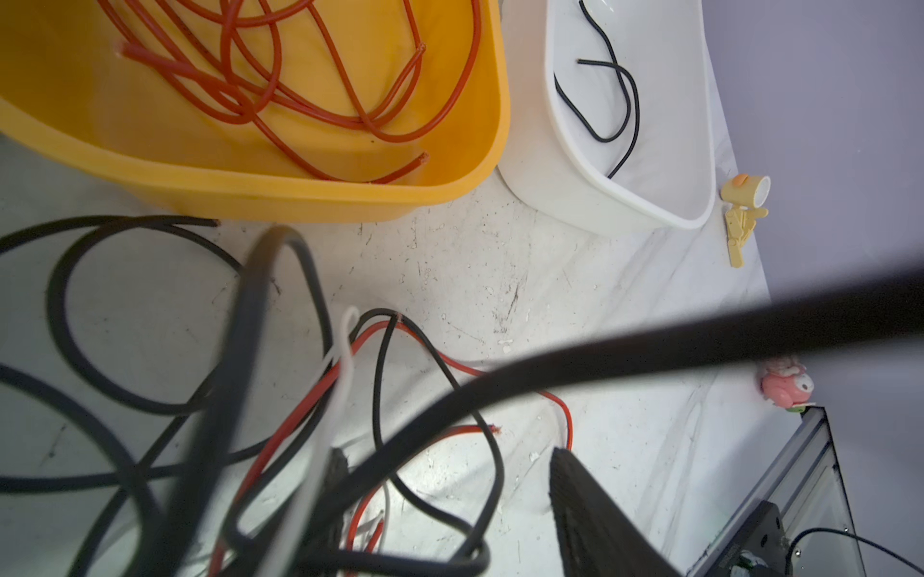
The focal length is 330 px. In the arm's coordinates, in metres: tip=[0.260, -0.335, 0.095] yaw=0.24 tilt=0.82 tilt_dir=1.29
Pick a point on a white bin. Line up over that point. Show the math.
White bin: at (556, 165)
Where the gripper would land: (376, 428)
Error right in the picture ≈ 0.074 m
Error up in the picture ≈ 0.124 m
Picture right, in the arm's axes = (cos(yaw), sin(yaw)) = (cos(0.24), sin(0.24)) = (0.971, 0.238)
Picture up, in the arm's axes = (-sin(yaw), cos(yaw)) = (-0.238, 0.971)
Move = error right * picture right + error up * picture up = 0.074 * (0.971, 0.238) + 0.124 * (-0.238, 0.971) = (0.042, 0.138) m
New position = tip + move = (0.260, -0.335) + (0.042, 0.138) = (0.302, -0.197) m
Length of the move = sqrt(0.042^2 + 0.138^2) = 0.144 m
Lined up before moving (within 0.02 m)? 0.144 >= 0.02, so no
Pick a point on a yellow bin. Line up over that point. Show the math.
Yellow bin: at (88, 106)
Where the gripper would land: (376, 428)
Error right in the picture ≈ -0.118 m
Error up in the picture ≈ 0.116 m
Picture right, in the arm's axes = (cos(yaw), sin(yaw)) = (cos(0.24), sin(0.24)) = (0.971, 0.238)
Picture up, in the arm's axes = (-sin(yaw), cos(yaw)) = (-0.238, 0.971)
Move = error right * picture right + error up * picture up = -0.118 * (0.971, 0.238) + 0.116 * (-0.238, 0.971) = (-0.142, 0.085) m
New position = tip + move = (0.260, -0.335) + (-0.142, 0.085) = (0.118, -0.250) m
Length of the move = sqrt((-0.142)^2 + 0.085^2) = 0.165 m
Lined up before moving (within 0.02 m)? 0.165 >= 0.02, so no
